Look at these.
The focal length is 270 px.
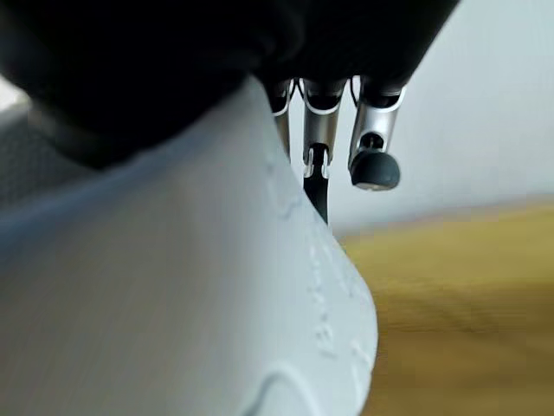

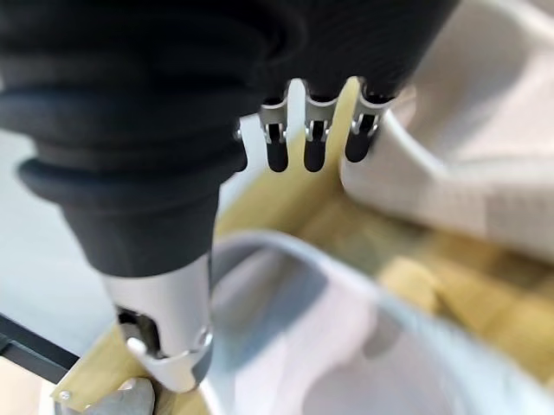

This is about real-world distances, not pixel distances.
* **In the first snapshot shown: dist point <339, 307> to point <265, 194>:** 4.7 centimeters.
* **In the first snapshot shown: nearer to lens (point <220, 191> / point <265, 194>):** Point <220, 191>.
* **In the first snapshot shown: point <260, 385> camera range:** 6.2 centimeters.
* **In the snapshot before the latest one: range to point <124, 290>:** 5.2 centimeters.
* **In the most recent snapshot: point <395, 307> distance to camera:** 10.0 centimeters.
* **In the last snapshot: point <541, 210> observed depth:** 11.0 centimeters.
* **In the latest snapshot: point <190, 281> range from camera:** 6.6 centimeters.
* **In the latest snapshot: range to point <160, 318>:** 6.7 centimeters.
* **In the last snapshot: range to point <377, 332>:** 12.0 centimeters.
